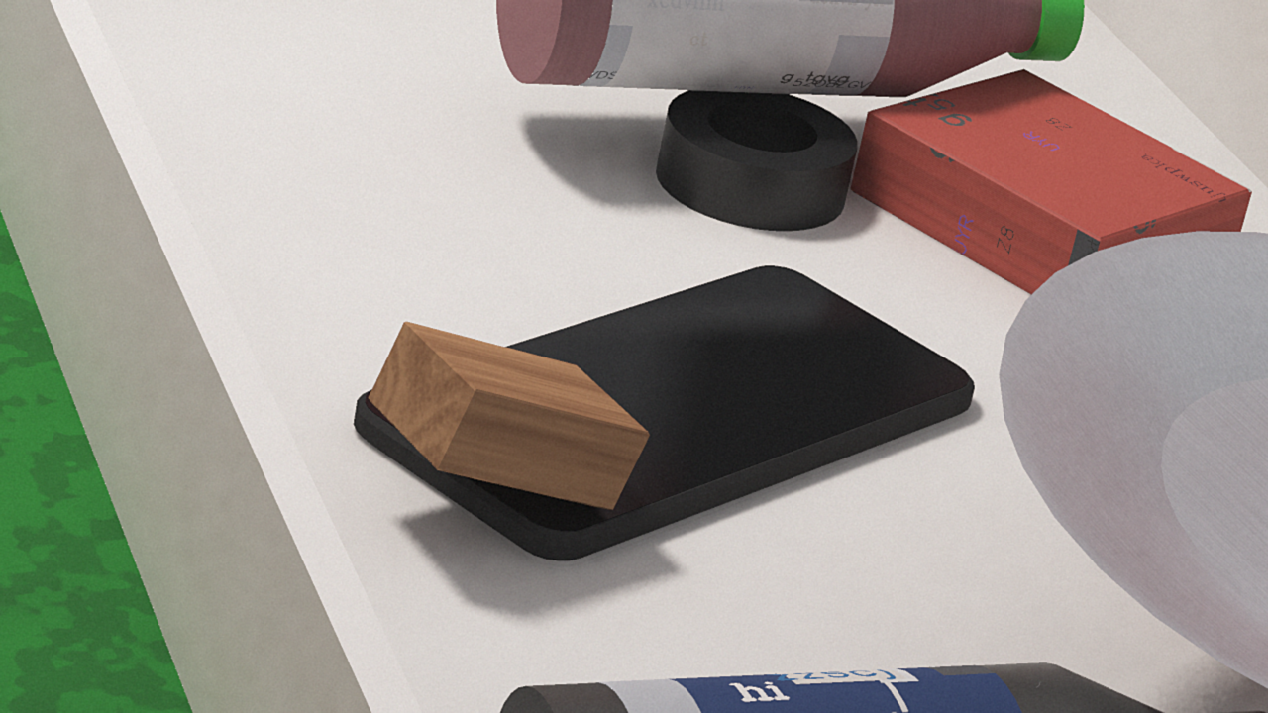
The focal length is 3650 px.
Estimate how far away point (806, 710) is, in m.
0.716
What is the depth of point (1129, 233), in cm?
100.8
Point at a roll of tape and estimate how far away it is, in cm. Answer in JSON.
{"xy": [756, 158], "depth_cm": 102.3}
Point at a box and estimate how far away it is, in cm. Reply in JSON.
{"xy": [1033, 177], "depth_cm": 102.6}
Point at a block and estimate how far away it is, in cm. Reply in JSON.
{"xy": [507, 416], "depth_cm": 82.9}
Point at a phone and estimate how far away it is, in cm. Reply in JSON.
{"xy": [713, 404], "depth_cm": 91.6}
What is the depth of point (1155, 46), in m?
1.179
